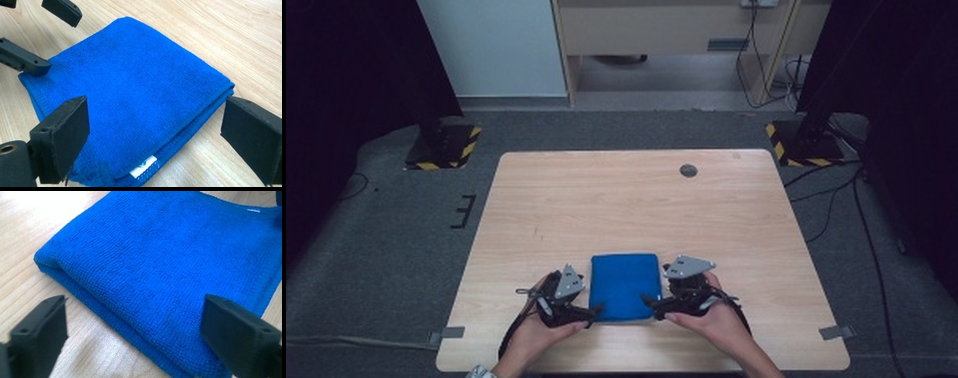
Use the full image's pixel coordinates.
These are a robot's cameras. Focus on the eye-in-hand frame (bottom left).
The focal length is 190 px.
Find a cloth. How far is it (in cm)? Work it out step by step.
Location: (174, 264)
Edge pixels: (83, 212), (264, 310)
Size in pixels = √((264 − 83)² + (310 − 212)²) = 206 px
True size ≈ 14.1 cm
Distance = focal length × true size ÷ size in pixels = 190 × 14.1 ÷ 206 = 13.0 cm
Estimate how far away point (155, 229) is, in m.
0.152
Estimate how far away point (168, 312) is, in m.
0.115
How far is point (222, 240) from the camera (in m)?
0.147
